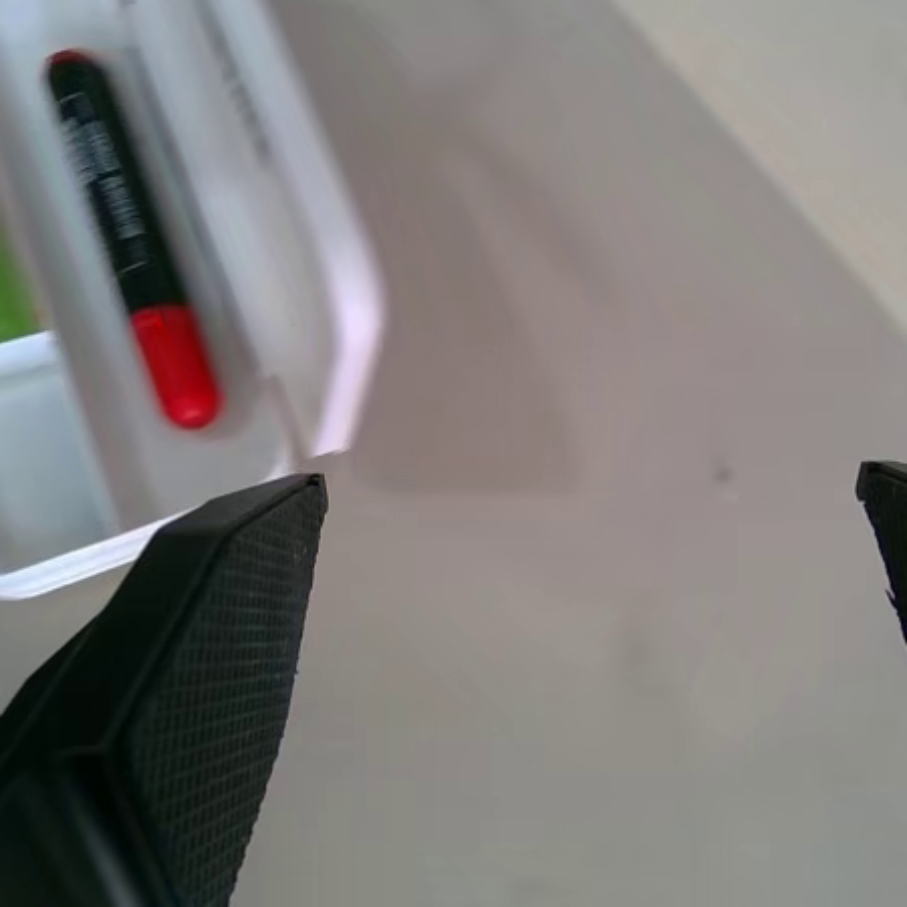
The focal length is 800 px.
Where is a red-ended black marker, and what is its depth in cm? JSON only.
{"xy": [97, 140], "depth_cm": 22.9}
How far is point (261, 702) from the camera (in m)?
0.079
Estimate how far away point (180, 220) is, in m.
0.240
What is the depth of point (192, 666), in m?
0.064
